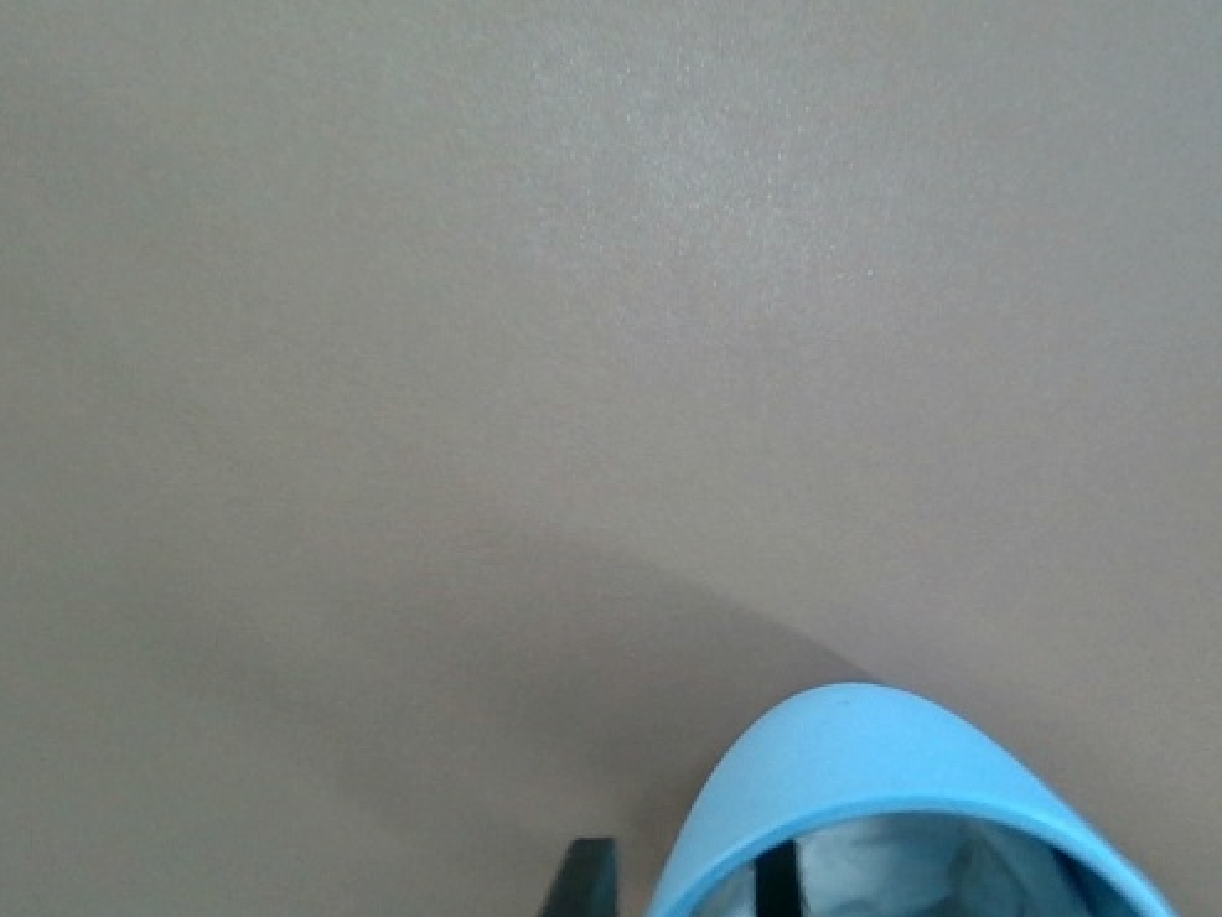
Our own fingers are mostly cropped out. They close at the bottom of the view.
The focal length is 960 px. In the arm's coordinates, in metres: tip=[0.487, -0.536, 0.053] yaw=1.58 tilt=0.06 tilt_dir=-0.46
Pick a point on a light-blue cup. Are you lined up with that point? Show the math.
Light-blue cup: at (846, 752)
Where the gripper would land: (681, 895)
Error right in the image ≈ 0.029 m
Error up in the image ≈ 0.025 m
Image right, in the arm's axes = (cos(yaw), sin(yaw)) = (cos(1.58), sin(1.58)) = (-0.009, 1.000)
Image up, in the arm's axes = (-sin(yaw), cos(yaw)) = (-1.000, -0.009)
Move = error right · image right + error up · image up = 0.029 · (-0.009, 1.000) + 0.025 · (-1.000, -0.009) = (-0.025, 0.029) m
New position = tip + move = (0.487, -0.536) + (-0.025, 0.029) = (0.462, -0.507) m
Distance to move = √((-0.025)² + 0.029²) = 0.038 m
Lined up (within 0.02 m)? 0.038 ≥ 0.02, so no
